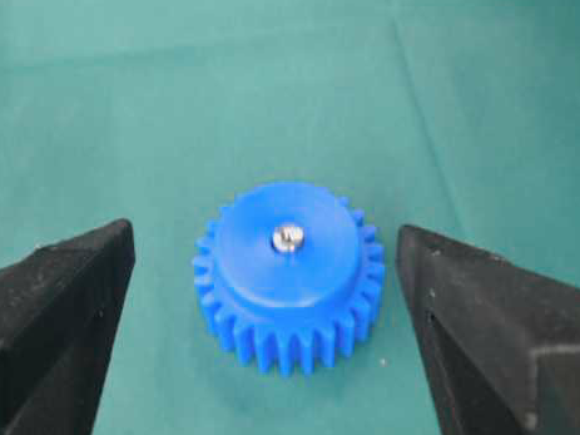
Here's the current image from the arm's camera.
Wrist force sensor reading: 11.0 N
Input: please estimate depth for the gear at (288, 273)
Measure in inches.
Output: 12.4 in
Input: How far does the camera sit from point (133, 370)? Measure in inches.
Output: 13.5 in
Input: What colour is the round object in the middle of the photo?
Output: The round object is blue.
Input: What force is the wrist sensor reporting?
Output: The wrist sensor is reporting a force of 11.0 N.
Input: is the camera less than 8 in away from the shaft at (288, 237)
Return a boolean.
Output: false
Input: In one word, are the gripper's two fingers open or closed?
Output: Open
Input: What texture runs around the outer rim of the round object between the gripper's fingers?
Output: Its outer rim is ridged with evenly spaced teeth.
